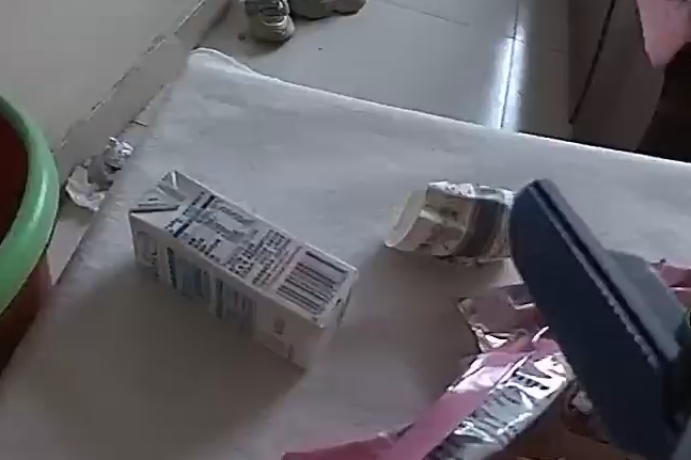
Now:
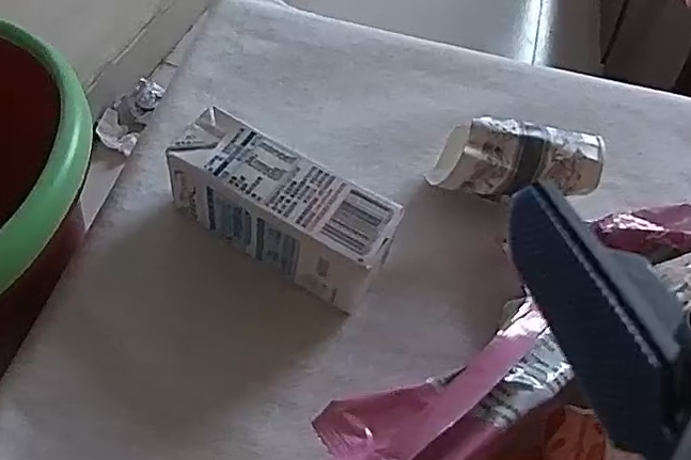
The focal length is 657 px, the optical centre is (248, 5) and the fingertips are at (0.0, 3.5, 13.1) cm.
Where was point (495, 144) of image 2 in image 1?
[451, 207]
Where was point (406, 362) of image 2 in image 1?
[361, 415]
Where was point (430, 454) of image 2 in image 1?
out of view
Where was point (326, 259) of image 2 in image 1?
[282, 318]
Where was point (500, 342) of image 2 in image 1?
[450, 397]
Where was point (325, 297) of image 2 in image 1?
[282, 353]
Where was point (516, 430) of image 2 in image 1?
out of view
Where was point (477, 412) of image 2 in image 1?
out of view
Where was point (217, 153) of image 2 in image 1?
[178, 215]
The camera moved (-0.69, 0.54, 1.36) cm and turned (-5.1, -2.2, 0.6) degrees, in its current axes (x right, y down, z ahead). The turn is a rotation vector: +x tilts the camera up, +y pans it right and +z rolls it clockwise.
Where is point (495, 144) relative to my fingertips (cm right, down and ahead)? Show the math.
Same point in image 1: (451, 207)
Lens distortion: too large to triangulate
Depth ≈ 33.2 cm
Right of the camera ≈ 13.3 cm
Down from the camera ≈ 7.5 cm
From the fingertips = (right, down, depth) - fingertips = (13.3, 7.5, 33.2) - (0.0, 3.5, 13.1) = (13.3, 4.0, 20.1) cm
Between the fingers? no
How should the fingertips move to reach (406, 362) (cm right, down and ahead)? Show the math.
Same point in image 1: (361, 415)
Lens distortion: too large to triangulate
Depth ≈ 27.0 cm
Right of the camera ≈ 7.4 cm
Down from the camera ≈ 16.8 cm
From the fingertips = (right, down, depth) - fingertips = (7.4, 16.8, 27.0) - (0.0, 3.5, 13.1) = (7.4, 13.3, 13.9) cm
Between the fingers? no
